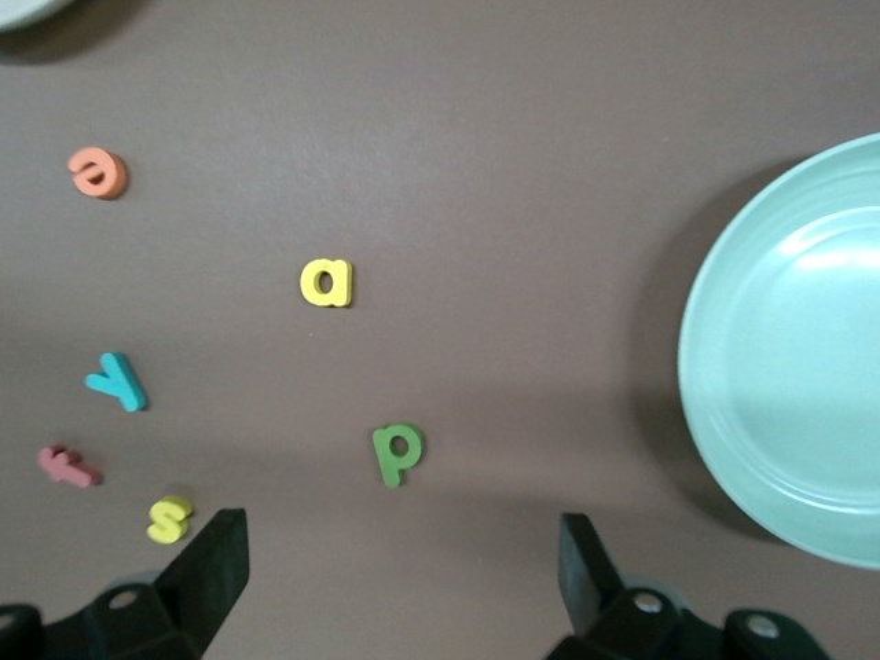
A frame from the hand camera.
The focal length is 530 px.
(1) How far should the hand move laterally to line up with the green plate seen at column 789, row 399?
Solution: 18.3 cm to the right.
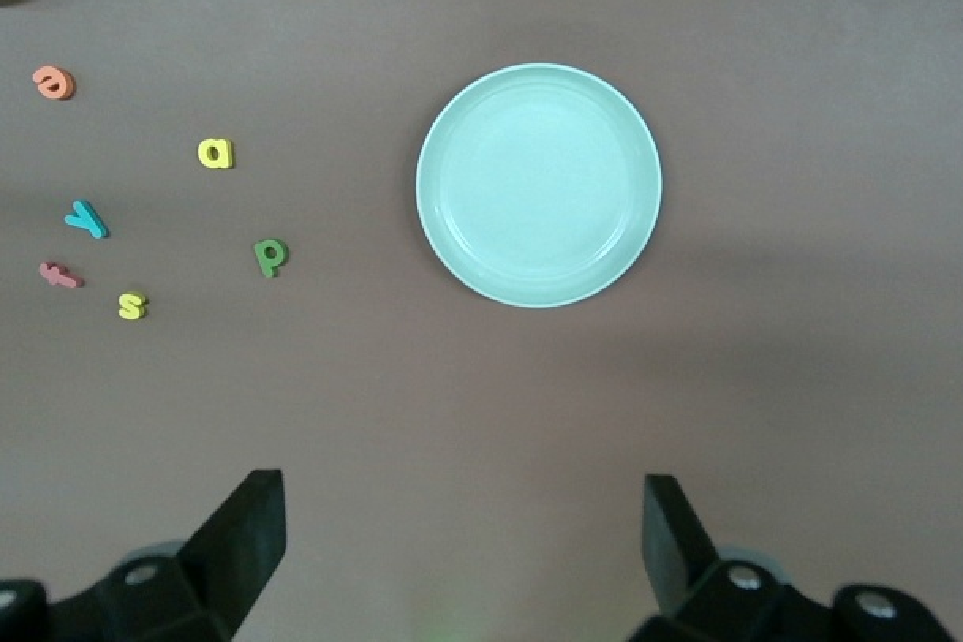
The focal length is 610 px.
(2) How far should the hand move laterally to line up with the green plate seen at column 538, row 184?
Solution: 3.8 cm to the right.
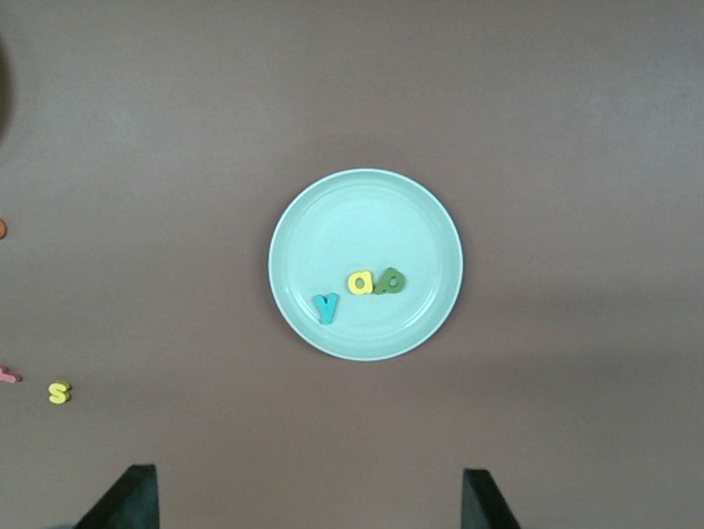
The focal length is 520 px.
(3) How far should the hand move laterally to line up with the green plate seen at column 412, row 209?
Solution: 8.0 cm to the right.
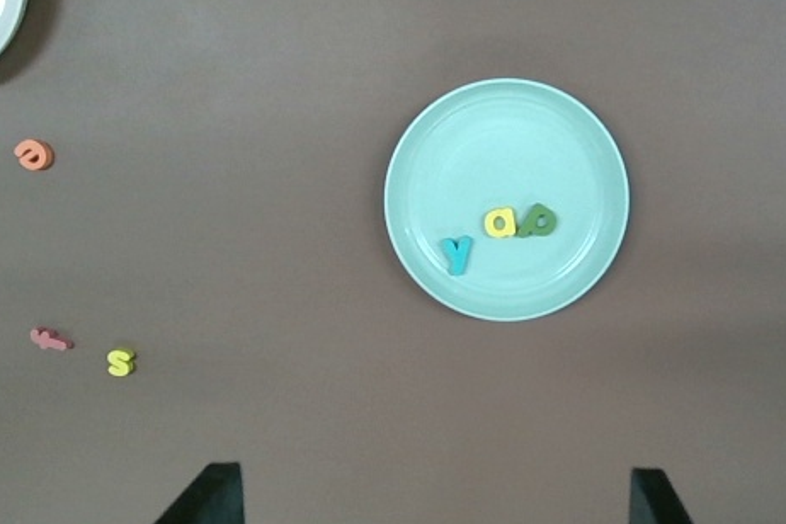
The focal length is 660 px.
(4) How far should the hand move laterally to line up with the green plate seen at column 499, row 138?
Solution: 2.6 cm to the right.
